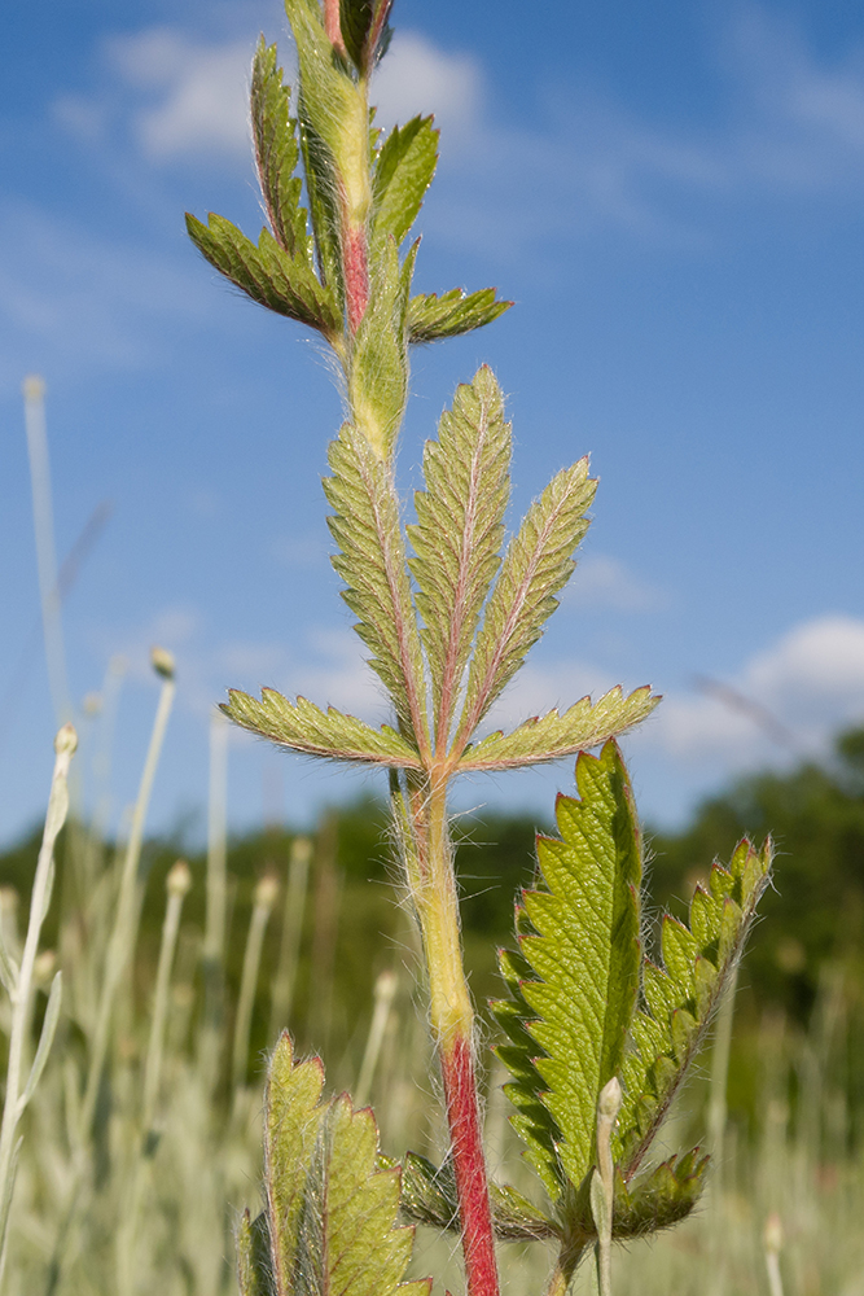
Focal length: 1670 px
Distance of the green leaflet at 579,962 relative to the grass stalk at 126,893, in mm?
Roughly 196 mm.

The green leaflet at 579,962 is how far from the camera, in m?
Roughly 0.196 m from the viewpoint.

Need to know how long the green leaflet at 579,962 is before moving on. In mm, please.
Roughly 54 mm at its longest.

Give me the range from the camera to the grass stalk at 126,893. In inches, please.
I'd estimate 14.7 in.

